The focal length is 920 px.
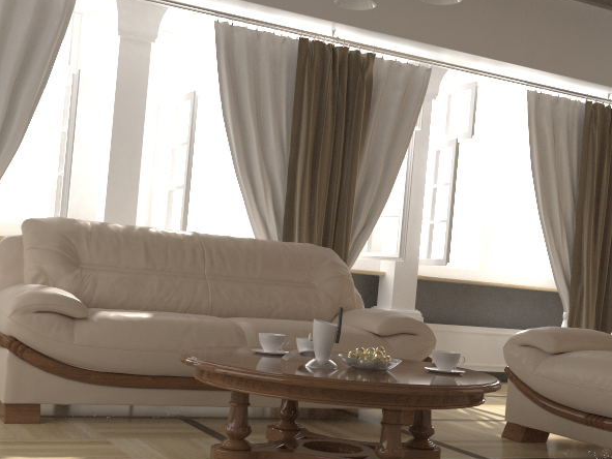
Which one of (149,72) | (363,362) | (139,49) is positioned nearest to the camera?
(363,362)

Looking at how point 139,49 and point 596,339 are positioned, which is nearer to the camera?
point 596,339

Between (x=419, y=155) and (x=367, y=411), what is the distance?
2.35m

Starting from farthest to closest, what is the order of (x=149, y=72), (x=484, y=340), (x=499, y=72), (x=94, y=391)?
(x=484, y=340), (x=499, y=72), (x=149, y=72), (x=94, y=391)

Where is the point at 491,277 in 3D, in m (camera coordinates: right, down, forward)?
(1.53, 0.40, 7.55)

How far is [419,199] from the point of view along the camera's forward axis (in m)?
6.67

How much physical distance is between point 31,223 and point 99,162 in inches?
60.8

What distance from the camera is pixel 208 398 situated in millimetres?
4110

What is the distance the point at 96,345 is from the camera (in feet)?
12.6

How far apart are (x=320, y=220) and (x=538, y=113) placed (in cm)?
201

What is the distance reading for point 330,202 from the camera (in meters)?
5.88

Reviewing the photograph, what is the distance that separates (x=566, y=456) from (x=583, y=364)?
0.43 meters

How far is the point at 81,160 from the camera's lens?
5944 millimetres

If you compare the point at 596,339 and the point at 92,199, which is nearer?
the point at 596,339

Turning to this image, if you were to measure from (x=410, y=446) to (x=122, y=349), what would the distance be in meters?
1.29

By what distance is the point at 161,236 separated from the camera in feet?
15.5

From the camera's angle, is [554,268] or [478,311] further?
[478,311]

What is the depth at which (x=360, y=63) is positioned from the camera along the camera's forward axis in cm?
596

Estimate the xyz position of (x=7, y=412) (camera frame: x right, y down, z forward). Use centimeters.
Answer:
(-122, 75, 372)

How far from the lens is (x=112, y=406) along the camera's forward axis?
4384 millimetres

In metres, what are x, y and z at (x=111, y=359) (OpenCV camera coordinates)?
(-0.82, 0.55, 3.87)

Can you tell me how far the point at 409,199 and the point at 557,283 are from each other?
1385 millimetres

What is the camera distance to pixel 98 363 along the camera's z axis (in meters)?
3.85
